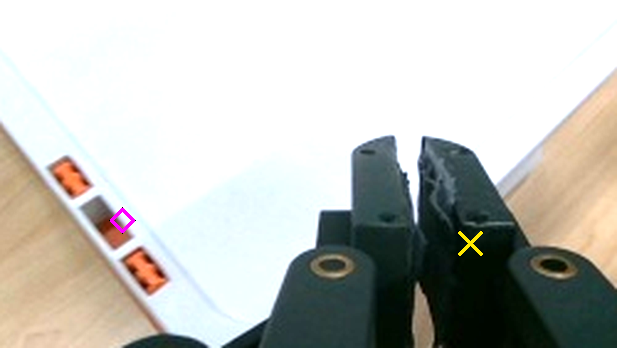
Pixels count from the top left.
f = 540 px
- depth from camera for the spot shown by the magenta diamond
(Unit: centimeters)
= 11.4
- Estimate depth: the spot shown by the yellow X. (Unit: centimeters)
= 7.6
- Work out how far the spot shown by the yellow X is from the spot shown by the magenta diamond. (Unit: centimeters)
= 7.2
